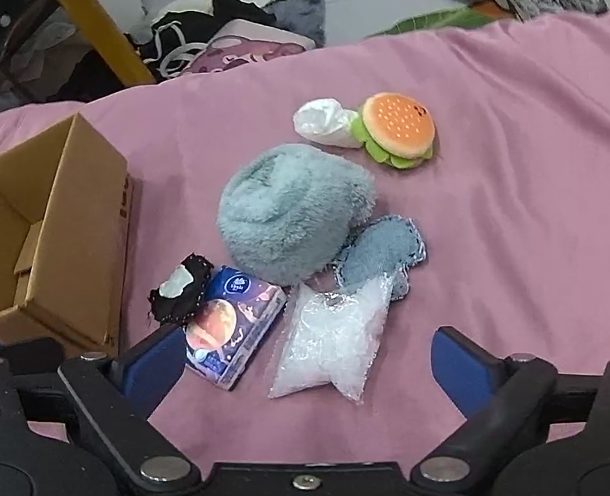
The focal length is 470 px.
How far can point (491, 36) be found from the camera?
0.346 m

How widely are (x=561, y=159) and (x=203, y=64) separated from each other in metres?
1.010

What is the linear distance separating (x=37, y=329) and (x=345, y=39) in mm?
1094

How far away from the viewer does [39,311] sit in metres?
0.267

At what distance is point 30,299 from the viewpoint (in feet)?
0.841

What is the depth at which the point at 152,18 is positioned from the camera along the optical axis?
1609 millimetres

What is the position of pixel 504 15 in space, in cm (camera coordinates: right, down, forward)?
(48.7, -55.7, 98.1)

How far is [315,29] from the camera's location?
1.192m

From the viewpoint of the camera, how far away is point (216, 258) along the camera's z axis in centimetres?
34.4

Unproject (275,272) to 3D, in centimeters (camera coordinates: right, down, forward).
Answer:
(-1.8, 1.5, 28.7)

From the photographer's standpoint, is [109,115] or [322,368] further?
[109,115]

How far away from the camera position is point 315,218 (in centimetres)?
26.6

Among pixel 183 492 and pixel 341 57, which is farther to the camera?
pixel 341 57

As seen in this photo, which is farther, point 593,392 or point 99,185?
point 99,185

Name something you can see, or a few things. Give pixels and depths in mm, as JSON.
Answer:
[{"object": "fluffy blue towel", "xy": [285, 210], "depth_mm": 266}, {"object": "pink bed", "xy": [579, 152], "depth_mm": 275}]

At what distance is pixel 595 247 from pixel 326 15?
1.191 m

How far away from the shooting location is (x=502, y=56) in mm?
330

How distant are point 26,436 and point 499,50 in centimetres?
38.5
